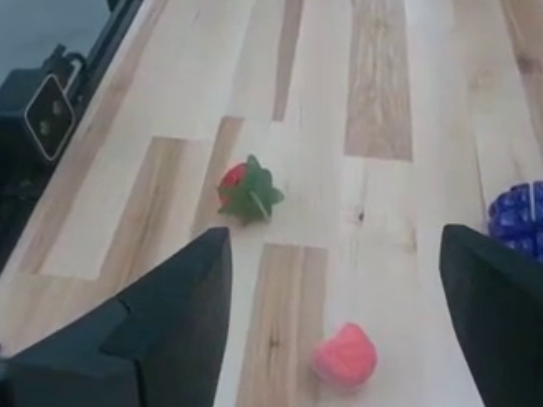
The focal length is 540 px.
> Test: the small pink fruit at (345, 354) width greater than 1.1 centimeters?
Yes.
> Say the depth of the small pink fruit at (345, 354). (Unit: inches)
9.7
